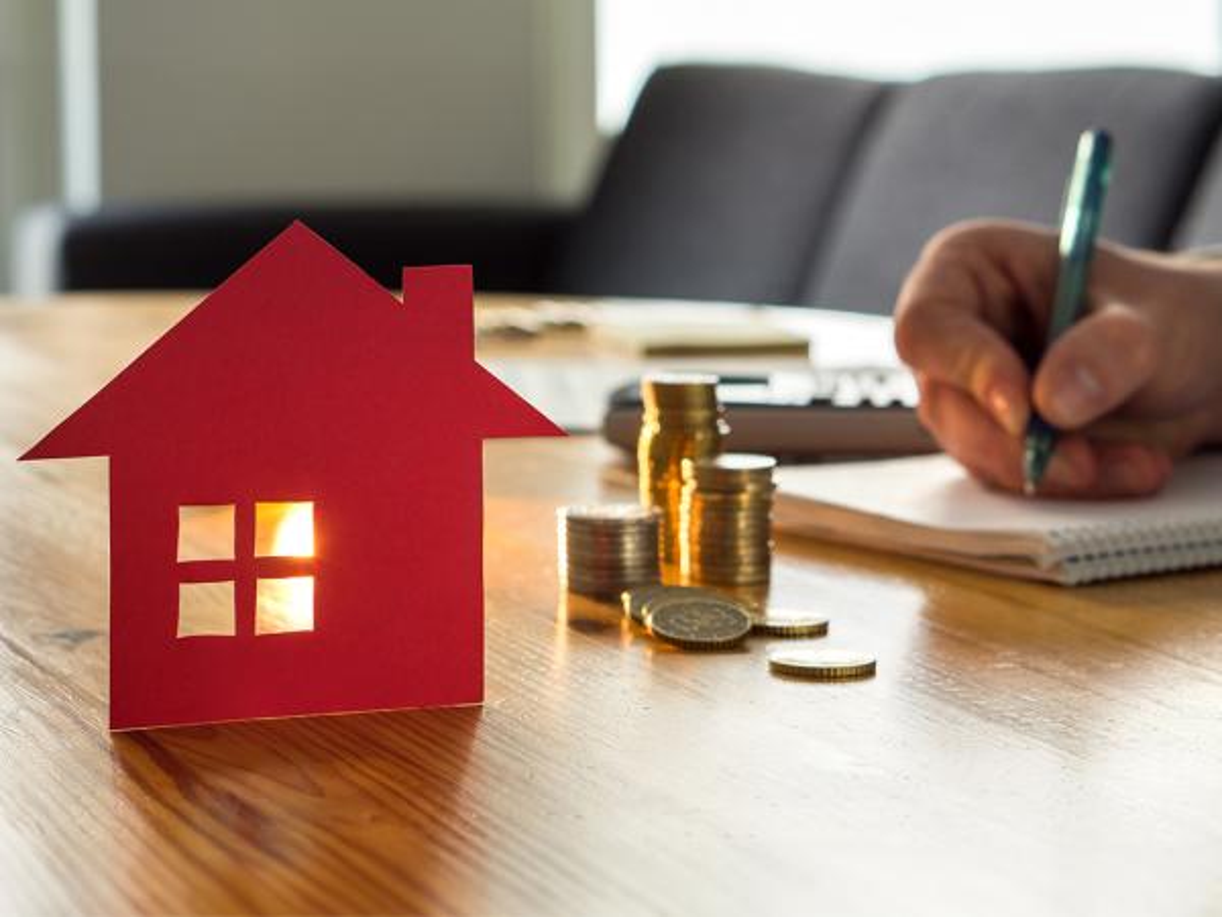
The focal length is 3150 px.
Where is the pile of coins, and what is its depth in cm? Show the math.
Position in the image: (675, 441)
Edges: (662, 559), (687, 373)
Span in pixels = √((687 - 662)² + (559 - 373)²) = 188 px
Physical span ≈ 5.2 cm
Depth = focal length · physical span / span in pixels = 3150 · 5.2 / 188 = 87.1 cm
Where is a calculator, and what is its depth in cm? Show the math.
Position in the image: (799, 412)
Edges: (603, 416), (913, 412)
Span in pixels = √((913 - 603)² + (416 - 412)²) = 310 px
Physical span ≈ 10.3 cm
Depth = focal length · physical span / span in pixels = 3150 · 10.3 / 310 = 104.7 cm
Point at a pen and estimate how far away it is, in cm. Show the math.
Position in the image: (1068, 278)
Edges: (1031, 494), (1100, 131)
Span in pixels = √((1100 - 1031)² + (494 - 131)²) = 369 px
Physical span ≈ 11.5 cm
Depth = focal length · physical span / span in pixels = 3150 · 11.5 / 369 = 98.2 cm
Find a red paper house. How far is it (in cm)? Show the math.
Position in the image: (300, 494)
Edges: (227, 718), (369, 278)
Span in pixels = √((369 - 227)² + (718 - 278)²) = 462 px
Physical span ≈ 10.5 cm
Depth = focal length · physical span / span in pixels = 3150 · 10.5 / 462 = 71.6 cm
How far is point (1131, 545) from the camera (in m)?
0.874
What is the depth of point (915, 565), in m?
0.887
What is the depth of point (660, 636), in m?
0.790
